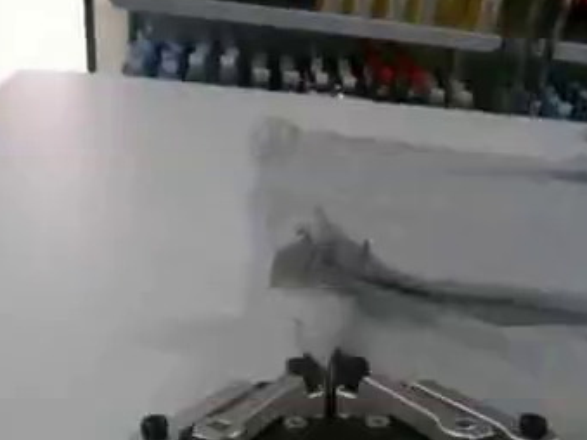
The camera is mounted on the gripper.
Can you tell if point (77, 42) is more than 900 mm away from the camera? Yes.
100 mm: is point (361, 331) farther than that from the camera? Yes.
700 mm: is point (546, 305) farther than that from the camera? No.
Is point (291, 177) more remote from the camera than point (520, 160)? No.
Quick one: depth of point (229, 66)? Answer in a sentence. From the viewpoint of this photo, point (229, 66) is 1335 mm away.
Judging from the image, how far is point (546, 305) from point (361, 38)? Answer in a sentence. The distance separating point (546, 305) and point (361, 38) is roughly 1303 mm.
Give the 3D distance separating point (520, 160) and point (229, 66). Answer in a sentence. The actual distance between point (520, 160) and point (229, 66) is close to 951 mm.
